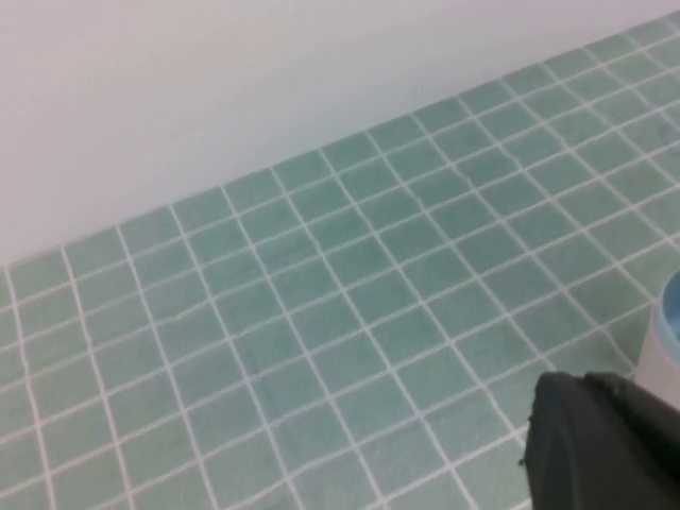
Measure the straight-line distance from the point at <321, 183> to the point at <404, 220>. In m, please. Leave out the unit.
0.088
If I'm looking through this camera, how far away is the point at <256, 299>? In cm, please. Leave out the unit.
48.6
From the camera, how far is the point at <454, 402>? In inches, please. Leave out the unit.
15.7
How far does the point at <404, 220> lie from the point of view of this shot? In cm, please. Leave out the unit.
50.8
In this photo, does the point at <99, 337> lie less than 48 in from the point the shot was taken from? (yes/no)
yes
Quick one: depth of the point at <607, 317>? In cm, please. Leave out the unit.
41.6
